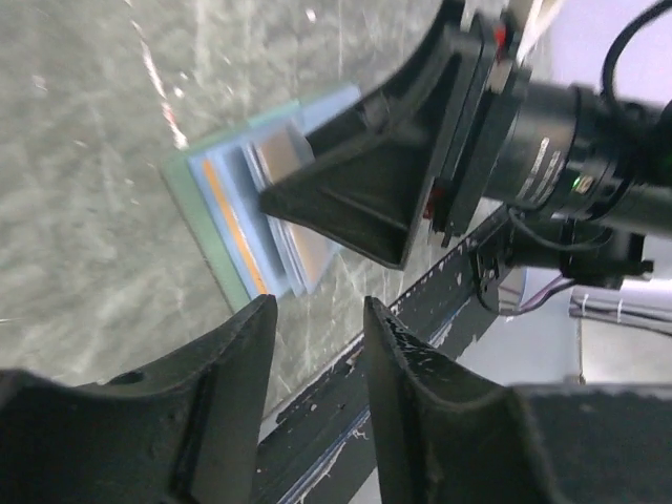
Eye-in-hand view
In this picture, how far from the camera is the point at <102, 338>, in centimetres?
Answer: About 18.7cm.
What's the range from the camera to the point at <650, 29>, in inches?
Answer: The depth is 21.6in.
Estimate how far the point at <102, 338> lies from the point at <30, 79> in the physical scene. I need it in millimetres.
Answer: Looks like 112mm.
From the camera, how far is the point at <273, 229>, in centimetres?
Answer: That's 23.2cm.
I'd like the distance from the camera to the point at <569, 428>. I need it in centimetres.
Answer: About 3.3cm from the camera.
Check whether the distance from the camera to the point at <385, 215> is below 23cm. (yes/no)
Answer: yes
